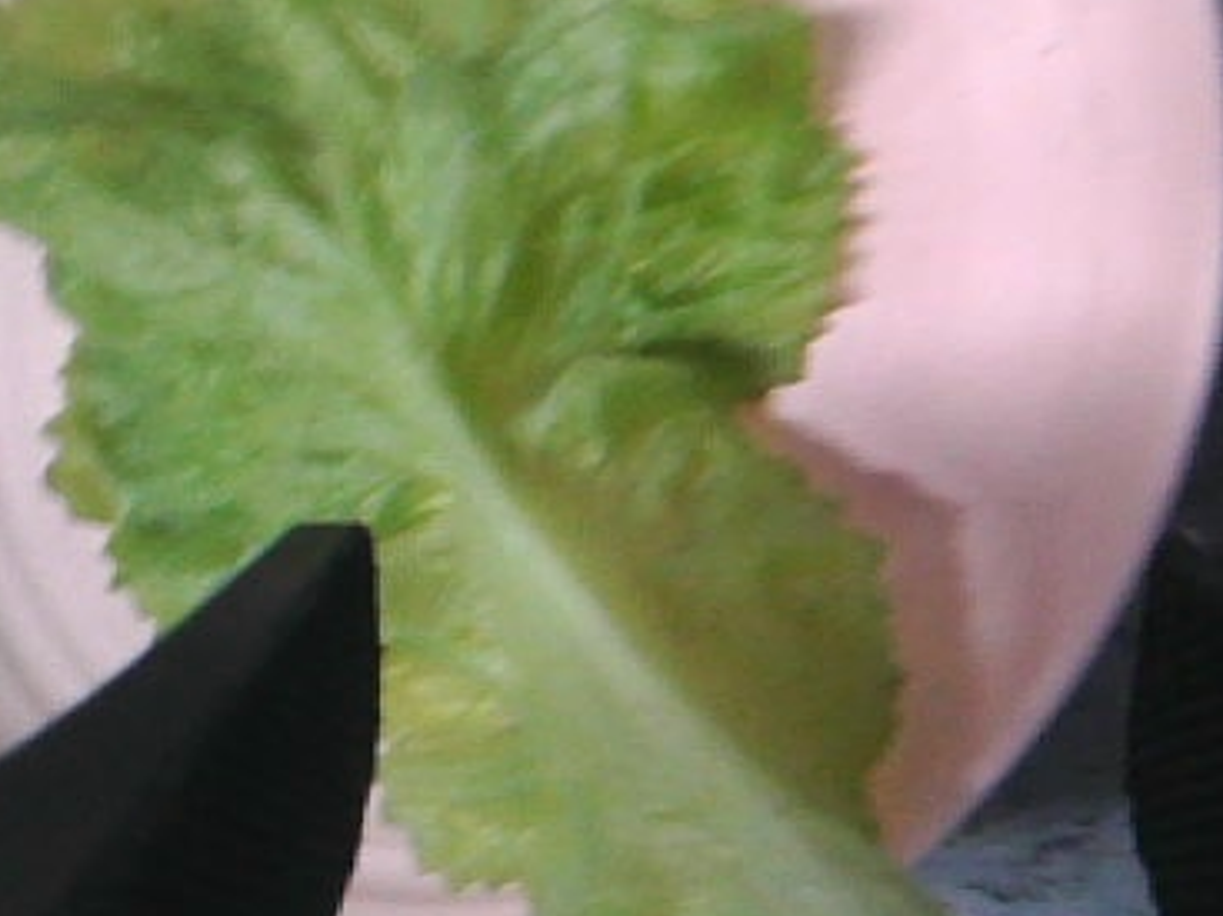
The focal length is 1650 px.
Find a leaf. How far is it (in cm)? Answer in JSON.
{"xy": [424, 174], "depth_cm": 20.8}
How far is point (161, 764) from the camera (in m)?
0.083
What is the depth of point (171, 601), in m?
0.210
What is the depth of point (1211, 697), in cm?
10.5
